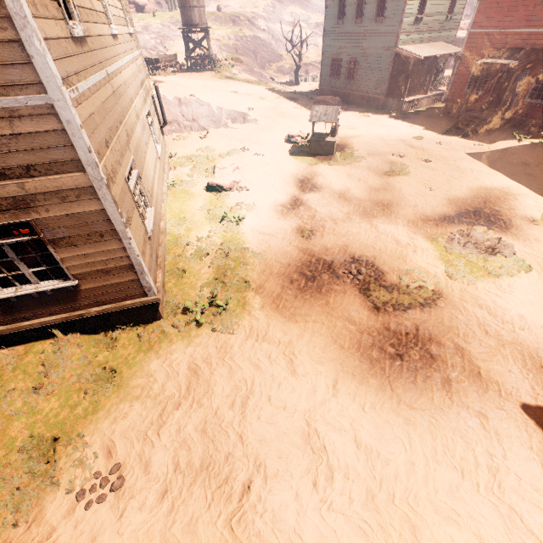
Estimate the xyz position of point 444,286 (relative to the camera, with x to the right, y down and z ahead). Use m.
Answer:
(4.93, 0.42, 7.76)

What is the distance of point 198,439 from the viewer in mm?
5051

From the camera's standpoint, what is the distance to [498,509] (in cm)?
421

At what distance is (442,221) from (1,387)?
13412 mm

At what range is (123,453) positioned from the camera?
4.93m

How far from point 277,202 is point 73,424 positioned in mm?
9708

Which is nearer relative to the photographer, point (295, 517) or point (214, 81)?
point (295, 517)

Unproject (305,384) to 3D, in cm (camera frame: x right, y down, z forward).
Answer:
(73, 240, 576)

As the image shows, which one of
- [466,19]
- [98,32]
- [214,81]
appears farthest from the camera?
[466,19]

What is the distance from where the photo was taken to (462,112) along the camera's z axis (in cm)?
1803

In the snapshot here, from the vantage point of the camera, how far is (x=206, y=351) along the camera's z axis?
6.43 metres

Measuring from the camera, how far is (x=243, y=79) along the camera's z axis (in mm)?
29656

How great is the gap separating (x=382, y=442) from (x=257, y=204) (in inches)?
372

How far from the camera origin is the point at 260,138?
18.5m

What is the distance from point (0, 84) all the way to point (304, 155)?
14.1 m

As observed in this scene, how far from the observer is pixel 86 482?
4.62 m

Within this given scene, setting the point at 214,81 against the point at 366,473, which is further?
the point at 214,81

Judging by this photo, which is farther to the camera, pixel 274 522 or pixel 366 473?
pixel 366 473

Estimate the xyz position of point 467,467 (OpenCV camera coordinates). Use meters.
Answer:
(3.33, 3.33, 4.61)

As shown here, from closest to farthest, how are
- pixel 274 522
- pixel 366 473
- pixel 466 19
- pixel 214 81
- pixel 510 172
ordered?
1. pixel 274 522
2. pixel 366 473
3. pixel 510 172
4. pixel 214 81
5. pixel 466 19

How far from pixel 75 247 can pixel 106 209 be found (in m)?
1.08

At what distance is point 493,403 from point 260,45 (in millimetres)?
52200

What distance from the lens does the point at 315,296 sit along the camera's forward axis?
763 cm
